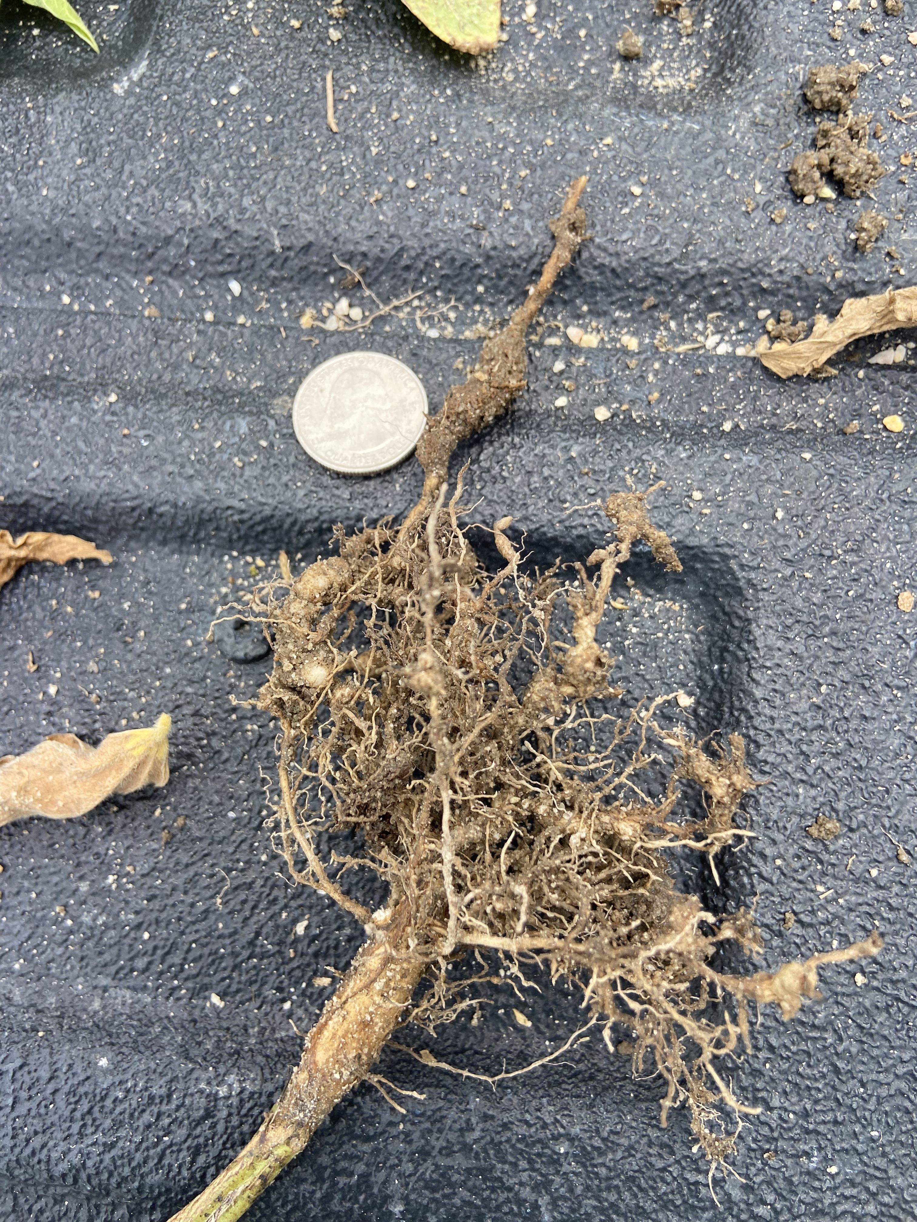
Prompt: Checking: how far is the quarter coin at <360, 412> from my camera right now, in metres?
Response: 0.185 metres.

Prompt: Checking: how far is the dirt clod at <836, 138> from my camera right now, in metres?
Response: 0.183 metres.

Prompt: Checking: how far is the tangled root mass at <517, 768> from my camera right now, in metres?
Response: 0.163 metres.

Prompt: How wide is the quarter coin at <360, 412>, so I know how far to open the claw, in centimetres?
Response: 2.5 centimetres.

